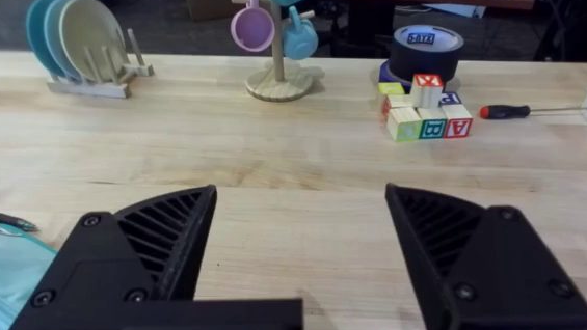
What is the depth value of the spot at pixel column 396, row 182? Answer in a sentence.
The depth of the spot at pixel column 396, row 182 is 40.9 cm.

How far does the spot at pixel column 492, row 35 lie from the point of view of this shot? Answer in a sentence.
The spot at pixel column 492, row 35 sits 278.0 cm from the camera.

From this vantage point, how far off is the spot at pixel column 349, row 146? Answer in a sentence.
The distance between the camera and the spot at pixel column 349, row 146 comes out to 45.7 cm.

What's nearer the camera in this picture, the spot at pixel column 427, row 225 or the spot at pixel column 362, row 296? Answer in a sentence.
Between the spot at pixel column 427, row 225 and the spot at pixel column 362, row 296, the one closer to the camera is the spot at pixel column 427, row 225.

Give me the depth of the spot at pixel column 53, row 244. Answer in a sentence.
The spot at pixel column 53, row 244 is at a depth of 35.4 cm.

